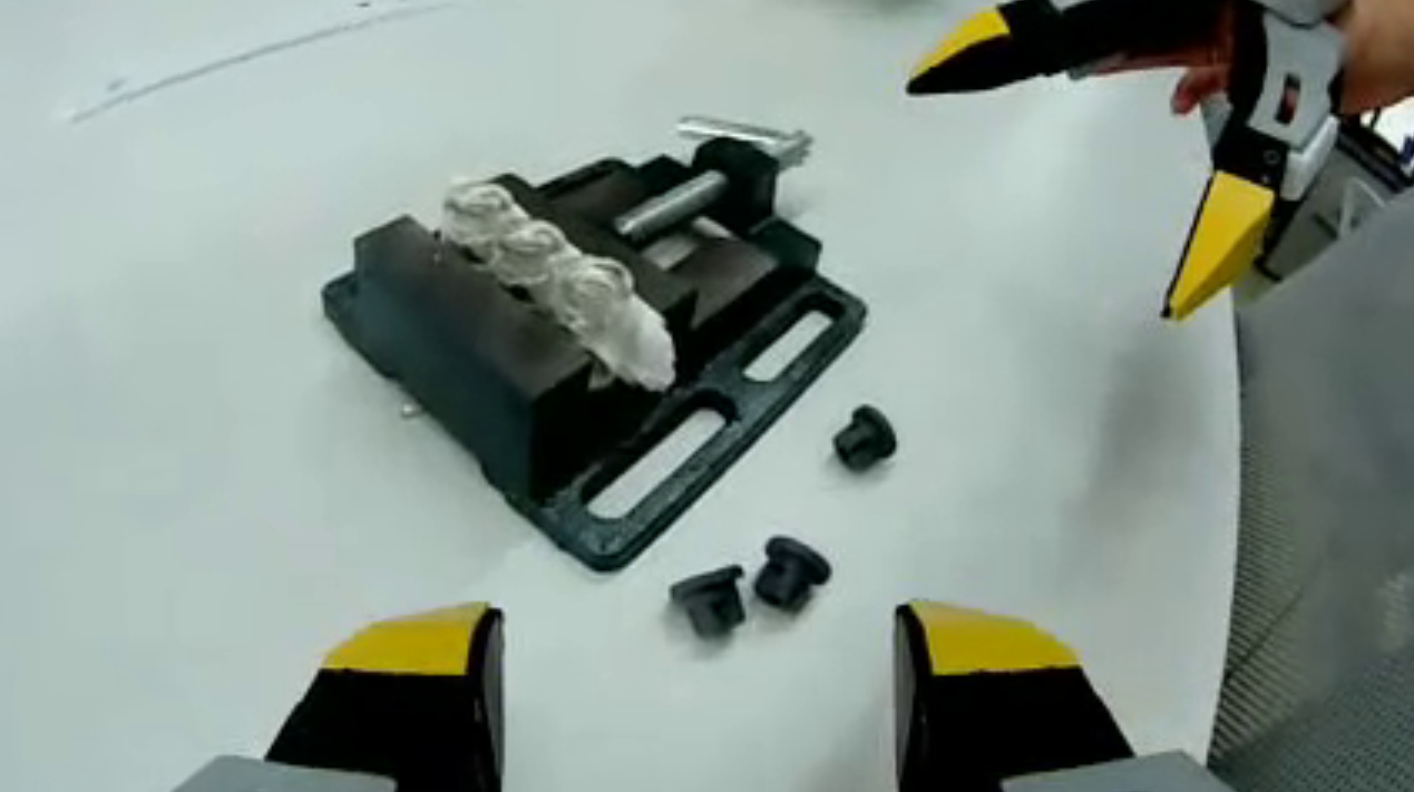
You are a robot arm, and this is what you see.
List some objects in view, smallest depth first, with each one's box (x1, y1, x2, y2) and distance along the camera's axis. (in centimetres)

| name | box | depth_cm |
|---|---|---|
| white plastic part | [542, 251, 675, 391] | 17.7 |
| white plastic part | [488, 221, 568, 294] | 18.3 |
| white plastic part | [441, 180, 528, 261] | 18.9 |
| black bench vise | [324, 140, 866, 571] | 23.1 |

